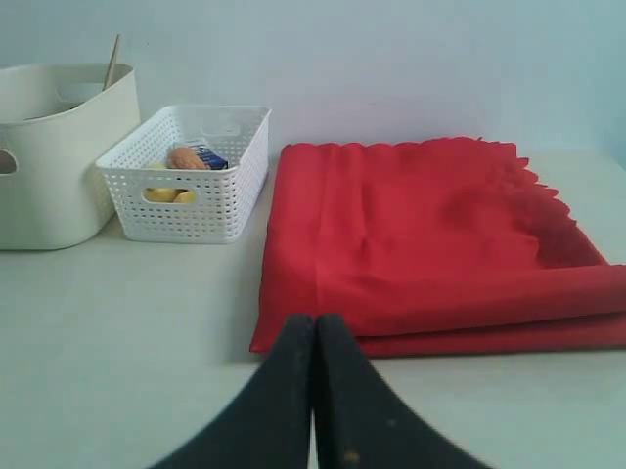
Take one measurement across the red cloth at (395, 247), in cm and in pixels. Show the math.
Real span ≈ 29.6 cm
Opposite edges: (266, 252), (588, 241)
Apparent span = √((588 - 266)² + (252 - 241)²) = 322 px
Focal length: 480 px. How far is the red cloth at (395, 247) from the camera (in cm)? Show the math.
Distance = focal length · real span / apparent span = 480 · 29.6 / 322 = 44.1 cm
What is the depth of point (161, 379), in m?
0.353
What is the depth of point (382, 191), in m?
0.580
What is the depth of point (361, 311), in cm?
36.3
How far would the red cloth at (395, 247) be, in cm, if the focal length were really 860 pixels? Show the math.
Distance = focal length · real span / apparent span = 860 · 29.6 / 322 = 79.1 cm
